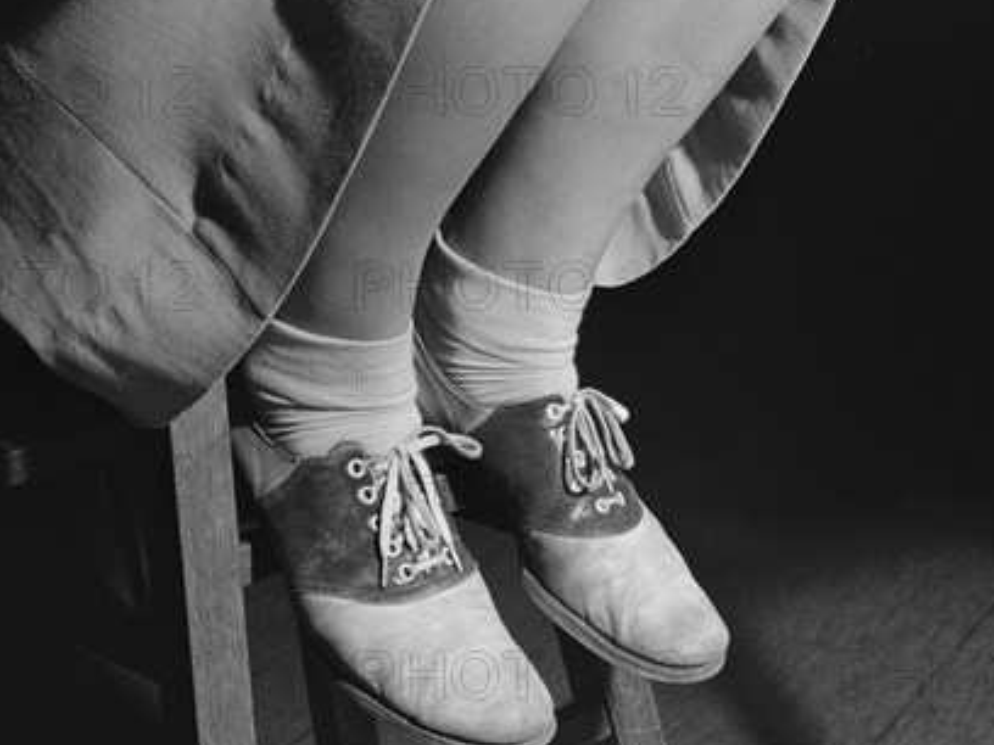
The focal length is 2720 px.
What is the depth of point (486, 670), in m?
1.321
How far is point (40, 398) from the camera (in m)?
1.466
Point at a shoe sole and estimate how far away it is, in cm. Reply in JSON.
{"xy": [425, 731], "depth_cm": 130.7}
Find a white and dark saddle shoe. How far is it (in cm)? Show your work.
Location: (588, 527)
Edge pixels: (420, 339), (700, 678)
Size in pixels = √((700 - 420)² + (678 - 339)²) = 440 px
Actual size ≈ 22.2 cm
Distance = focal length · actual size / size in pixels = 2720 · 22.2 / 440 = 137.2 cm
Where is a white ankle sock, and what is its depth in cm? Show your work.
Location: (330, 390)
Edge pixels: (242, 376), (415, 405)
Size in pixels = √((415 - 242)² + (405 - 376)²) = 175 px
Actual size ≈ 8.7 cm
Distance = focal length · actual size / size in pixels = 2720 · 8.7 / 175 = 135.2 cm
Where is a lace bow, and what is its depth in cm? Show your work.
Location: (410, 505)
Edge pixels: (405, 583), (425, 424)
Size in pixels = √((425 - 405)² + (583 - 424)²) = 160 px
Actual size ≈ 7.8 cm
Distance = focal length · actual size / size in pixels = 2720 · 7.8 / 160 = 132.6 cm
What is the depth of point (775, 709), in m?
2.101
